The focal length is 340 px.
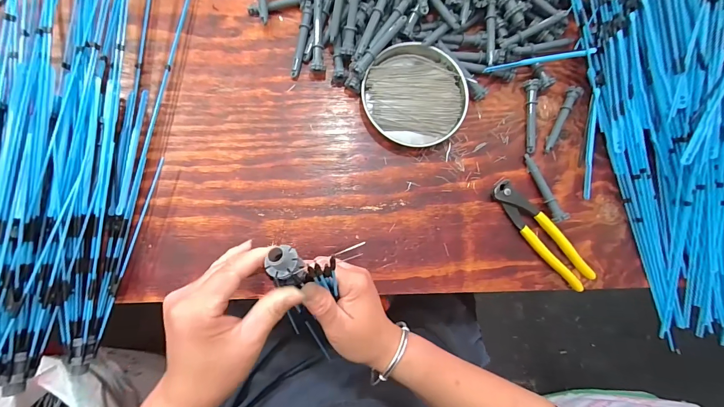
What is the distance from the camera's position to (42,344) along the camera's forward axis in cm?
31.7

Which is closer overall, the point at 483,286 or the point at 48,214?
the point at 48,214

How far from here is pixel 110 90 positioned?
0.37 metres

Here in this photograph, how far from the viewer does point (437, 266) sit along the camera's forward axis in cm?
42.3

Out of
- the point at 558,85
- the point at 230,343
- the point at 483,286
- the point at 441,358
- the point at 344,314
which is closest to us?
the point at 230,343

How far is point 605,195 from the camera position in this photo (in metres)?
0.46

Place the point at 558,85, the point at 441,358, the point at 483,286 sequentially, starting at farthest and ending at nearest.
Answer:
the point at 558,85, the point at 483,286, the point at 441,358

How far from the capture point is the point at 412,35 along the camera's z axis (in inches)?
17.11

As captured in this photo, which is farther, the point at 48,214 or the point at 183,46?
the point at 183,46

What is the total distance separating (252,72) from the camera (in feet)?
1.40

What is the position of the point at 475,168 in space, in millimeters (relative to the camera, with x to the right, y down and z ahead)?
(148, -45, 445)

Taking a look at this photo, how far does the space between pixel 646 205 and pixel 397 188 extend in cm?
33.4

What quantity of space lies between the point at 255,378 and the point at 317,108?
38.9cm

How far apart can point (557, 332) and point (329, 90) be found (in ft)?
4.03

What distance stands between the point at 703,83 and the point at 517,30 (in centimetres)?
22.4

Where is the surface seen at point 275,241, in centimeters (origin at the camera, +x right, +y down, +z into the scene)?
(-10.2, 4.5, 40.3)

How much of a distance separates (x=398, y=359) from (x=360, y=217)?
17.2 centimetres

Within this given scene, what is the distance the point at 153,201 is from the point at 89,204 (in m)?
0.06

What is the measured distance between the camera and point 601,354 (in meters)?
1.19

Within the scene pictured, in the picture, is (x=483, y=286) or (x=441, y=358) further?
(x=483, y=286)

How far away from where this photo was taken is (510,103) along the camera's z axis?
0.46 metres

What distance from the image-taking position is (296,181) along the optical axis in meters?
0.41

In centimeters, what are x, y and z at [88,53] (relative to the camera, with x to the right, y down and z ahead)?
(-28.2, -15.5, 35.1)
